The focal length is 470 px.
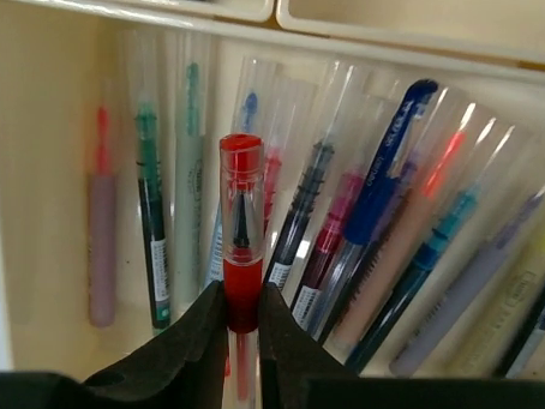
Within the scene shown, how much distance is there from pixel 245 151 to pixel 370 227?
0.093m

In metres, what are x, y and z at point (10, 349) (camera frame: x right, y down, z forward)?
(-0.087, 0.048, 0.151)

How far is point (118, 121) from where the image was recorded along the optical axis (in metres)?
0.188

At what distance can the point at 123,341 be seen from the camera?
0.739 ft

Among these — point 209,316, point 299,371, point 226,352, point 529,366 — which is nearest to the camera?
point 299,371

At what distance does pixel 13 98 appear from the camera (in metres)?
0.131

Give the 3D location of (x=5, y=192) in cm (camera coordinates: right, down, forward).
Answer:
(-7.7, -0.3, 13.4)

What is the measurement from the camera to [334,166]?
0.621 feet

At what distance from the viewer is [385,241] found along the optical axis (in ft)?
0.635

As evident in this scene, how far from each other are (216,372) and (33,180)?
8.7 cm

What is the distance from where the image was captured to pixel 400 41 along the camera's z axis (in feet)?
0.385

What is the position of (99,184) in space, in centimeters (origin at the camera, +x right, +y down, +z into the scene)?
(-7.1, -0.8, 19.1)

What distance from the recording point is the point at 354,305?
206mm

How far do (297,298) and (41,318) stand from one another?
0.103m

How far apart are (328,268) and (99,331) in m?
0.113

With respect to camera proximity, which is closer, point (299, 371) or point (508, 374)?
point (299, 371)

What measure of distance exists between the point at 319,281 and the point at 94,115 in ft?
0.371

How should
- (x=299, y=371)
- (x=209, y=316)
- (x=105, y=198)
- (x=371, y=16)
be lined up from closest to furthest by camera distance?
(x=299, y=371) → (x=209, y=316) → (x=371, y=16) → (x=105, y=198)

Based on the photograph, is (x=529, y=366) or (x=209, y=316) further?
(x=529, y=366)

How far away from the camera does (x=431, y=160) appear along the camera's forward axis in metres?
0.184

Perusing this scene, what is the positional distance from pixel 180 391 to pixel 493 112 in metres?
0.161

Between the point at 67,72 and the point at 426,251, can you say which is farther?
the point at 426,251

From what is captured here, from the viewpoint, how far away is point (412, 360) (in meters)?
0.214
